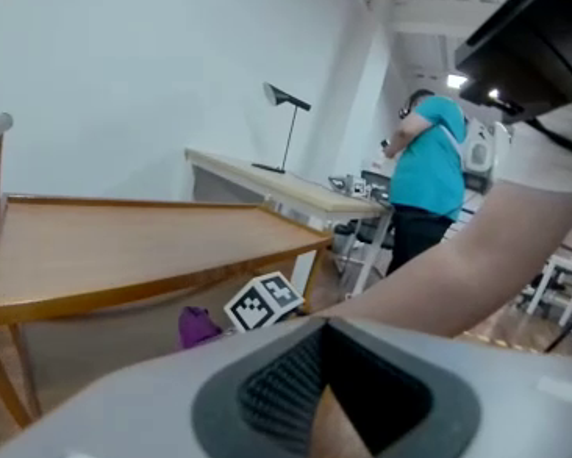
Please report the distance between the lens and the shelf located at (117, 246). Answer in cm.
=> Roughly 27.0 centimetres from the viewpoint.
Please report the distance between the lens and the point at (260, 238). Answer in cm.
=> Roughly 46.3 centimetres from the viewpoint.
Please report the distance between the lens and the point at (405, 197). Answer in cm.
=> Roughly 104.5 centimetres from the viewpoint.
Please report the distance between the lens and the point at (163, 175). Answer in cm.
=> Roughly 115.7 centimetres from the viewpoint.
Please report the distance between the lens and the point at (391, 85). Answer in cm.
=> Roughly 266.8 centimetres from the viewpoint.
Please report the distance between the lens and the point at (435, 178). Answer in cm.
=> Roughly 94.2 centimetres from the viewpoint.
